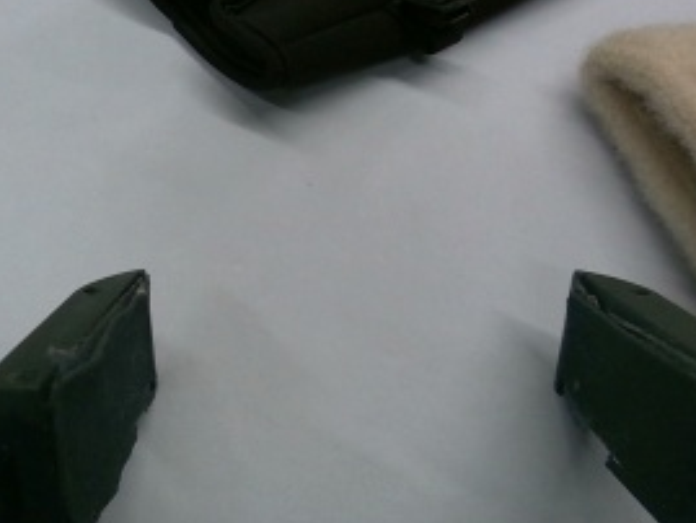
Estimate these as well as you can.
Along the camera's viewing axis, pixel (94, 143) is 13.1 centimeters out.
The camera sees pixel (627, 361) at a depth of 7.6 centimeters.
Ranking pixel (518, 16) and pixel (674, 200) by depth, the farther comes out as pixel (518, 16).
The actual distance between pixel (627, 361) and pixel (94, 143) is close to 11.9 centimeters.
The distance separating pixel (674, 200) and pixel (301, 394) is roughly 8.8 centimeters.
